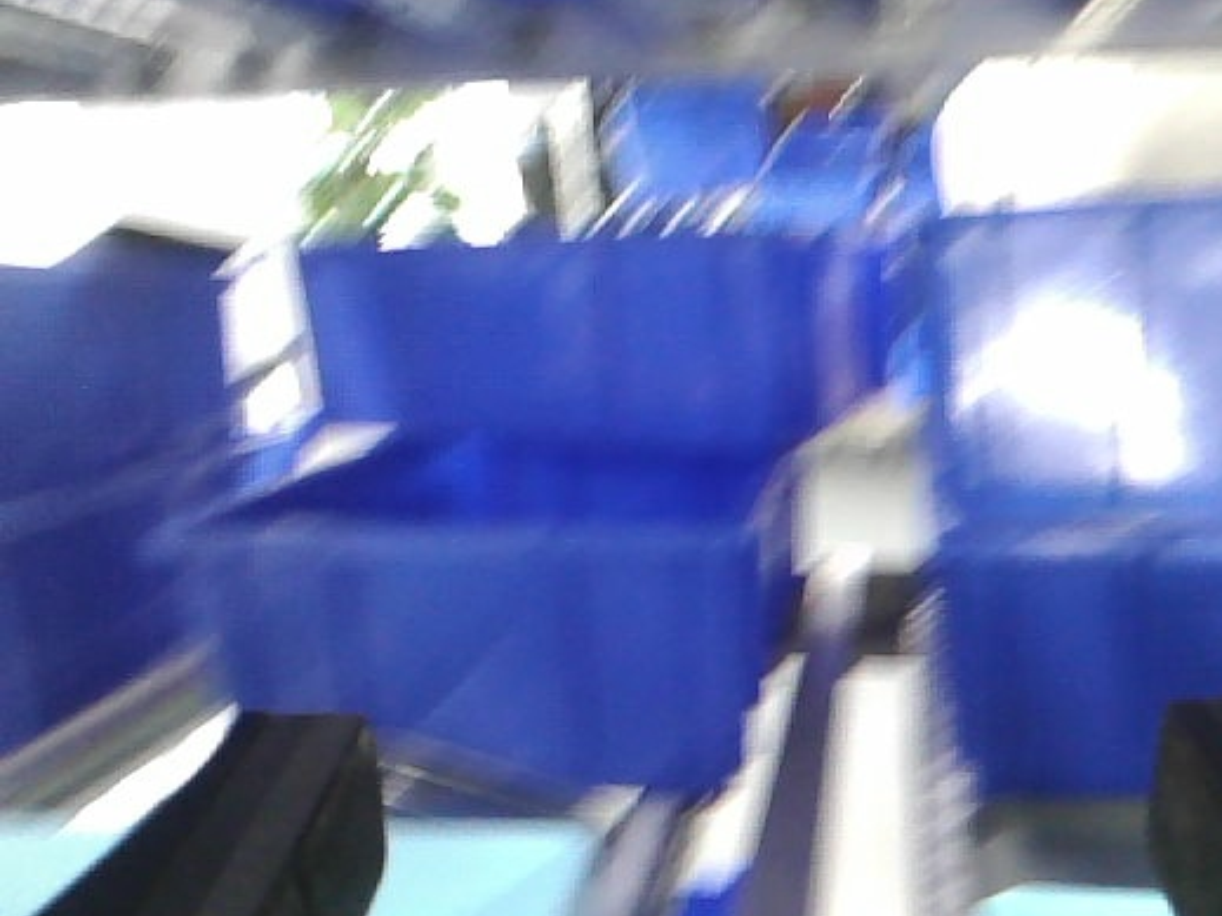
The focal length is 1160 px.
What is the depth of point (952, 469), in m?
0.64
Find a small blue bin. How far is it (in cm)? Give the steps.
Position in the image: (552, 613)
Endpoints: (194, 584), (776, 632)
Apparent size = sqrt((776 - 194)^2 + (632 - 584)^2) = 584 px
Actual size: about 36.0 cm
Distance from the camera = focal length * actual size / apparent size = 1160 * 36.0 / 584 = 71.5 cm
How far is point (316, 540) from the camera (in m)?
0.69
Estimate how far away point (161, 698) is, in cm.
82.2
